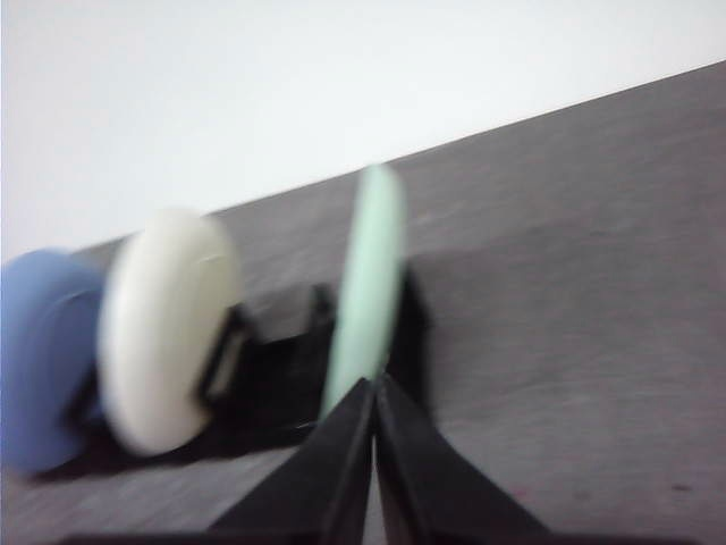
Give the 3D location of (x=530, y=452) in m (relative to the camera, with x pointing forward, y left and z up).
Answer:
(0.339, -0.103, -0.119)

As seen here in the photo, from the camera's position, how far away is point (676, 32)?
24.35 inches

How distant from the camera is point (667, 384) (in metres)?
0.340

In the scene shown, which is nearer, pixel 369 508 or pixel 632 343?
pixel 369 508

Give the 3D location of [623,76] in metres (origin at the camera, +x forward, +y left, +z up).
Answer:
(0.660, -0.320, 0.248)

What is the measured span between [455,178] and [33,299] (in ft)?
1.534

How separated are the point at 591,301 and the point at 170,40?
635 millimetres

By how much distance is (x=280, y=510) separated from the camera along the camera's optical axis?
0.070 meters

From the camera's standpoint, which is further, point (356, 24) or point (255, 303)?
point (356, 24)

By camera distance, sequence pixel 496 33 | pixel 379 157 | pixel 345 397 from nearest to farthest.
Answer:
pixel 345 397
pixel 496 33
pixel 379 157

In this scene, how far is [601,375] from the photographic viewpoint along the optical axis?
14.29 inches

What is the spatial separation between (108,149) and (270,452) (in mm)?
624

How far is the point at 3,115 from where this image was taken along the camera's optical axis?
79.8 centimetres

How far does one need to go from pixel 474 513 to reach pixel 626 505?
0.916 feet

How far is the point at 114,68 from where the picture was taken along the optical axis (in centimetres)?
73.7

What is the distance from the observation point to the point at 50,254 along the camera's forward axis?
1.457 feet

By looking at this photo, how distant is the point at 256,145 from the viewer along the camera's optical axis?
0.787m

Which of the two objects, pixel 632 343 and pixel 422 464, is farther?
pixel 632 343

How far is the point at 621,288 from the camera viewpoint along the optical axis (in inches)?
16.39

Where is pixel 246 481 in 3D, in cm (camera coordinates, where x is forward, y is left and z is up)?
(40.6, 9.9, -16.6)

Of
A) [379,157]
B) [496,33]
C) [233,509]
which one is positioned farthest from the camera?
[379,157]

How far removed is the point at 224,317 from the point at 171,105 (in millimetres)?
450

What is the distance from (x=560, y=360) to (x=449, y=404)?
0.293 ft
